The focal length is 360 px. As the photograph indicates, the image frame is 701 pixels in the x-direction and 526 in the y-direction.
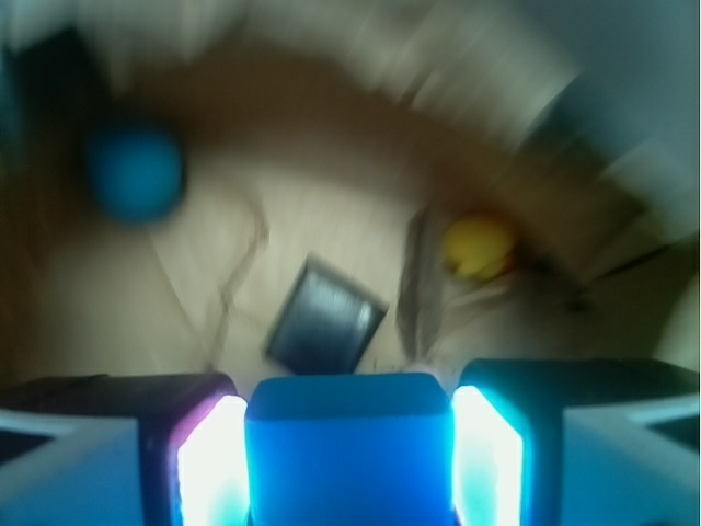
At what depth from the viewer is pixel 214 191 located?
0.185m

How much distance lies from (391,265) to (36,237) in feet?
0.579

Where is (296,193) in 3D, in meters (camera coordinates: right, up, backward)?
(-0.019, 0.039, -0.188)

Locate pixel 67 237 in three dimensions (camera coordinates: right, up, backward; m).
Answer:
(-0.134, 0.016, -0.174)

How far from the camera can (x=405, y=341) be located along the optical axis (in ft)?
0.581

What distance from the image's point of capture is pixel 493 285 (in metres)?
0.176

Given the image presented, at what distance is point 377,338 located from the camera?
181mm

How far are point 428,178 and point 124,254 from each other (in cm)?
15.6

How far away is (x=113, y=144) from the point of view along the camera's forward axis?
0.482 feet

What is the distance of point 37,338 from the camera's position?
168 millimetres

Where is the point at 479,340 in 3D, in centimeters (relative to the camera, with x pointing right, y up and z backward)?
(7.4, -3.6, -18.1)

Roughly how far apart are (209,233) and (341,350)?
0.088 meters

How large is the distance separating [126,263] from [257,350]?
7.9 centimetres

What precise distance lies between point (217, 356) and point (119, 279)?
62 mm

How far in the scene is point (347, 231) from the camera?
0.615 ft

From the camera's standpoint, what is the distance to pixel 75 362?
0.554ft

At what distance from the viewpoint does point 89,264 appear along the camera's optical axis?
0.175m

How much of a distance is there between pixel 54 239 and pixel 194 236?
0.070m
